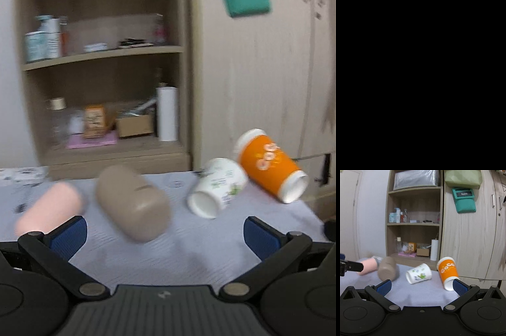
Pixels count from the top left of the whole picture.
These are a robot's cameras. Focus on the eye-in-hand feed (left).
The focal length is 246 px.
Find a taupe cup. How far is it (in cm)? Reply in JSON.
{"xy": [135, 206], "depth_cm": 28.8}
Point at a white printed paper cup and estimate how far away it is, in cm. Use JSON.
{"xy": [217, 186], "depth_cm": 34.2}
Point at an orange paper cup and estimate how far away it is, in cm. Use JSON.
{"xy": [270, 164], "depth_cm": 38.6}
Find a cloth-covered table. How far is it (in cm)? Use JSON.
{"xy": [192, 254], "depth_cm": 29.7}
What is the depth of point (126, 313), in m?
0.05
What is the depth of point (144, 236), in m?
0.30
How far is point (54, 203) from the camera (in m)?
0.31
